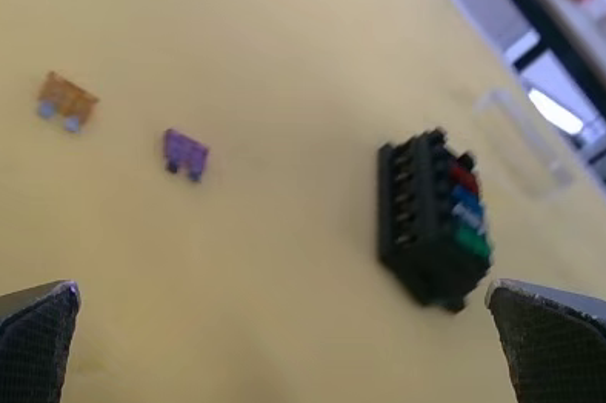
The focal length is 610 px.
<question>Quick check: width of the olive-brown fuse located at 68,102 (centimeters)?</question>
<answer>1.9 centimetres</answer>
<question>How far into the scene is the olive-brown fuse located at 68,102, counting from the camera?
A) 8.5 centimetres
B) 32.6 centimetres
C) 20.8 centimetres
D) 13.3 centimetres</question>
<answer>C</answer>
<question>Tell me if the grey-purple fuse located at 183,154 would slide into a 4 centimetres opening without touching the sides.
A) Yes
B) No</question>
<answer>A</answer>
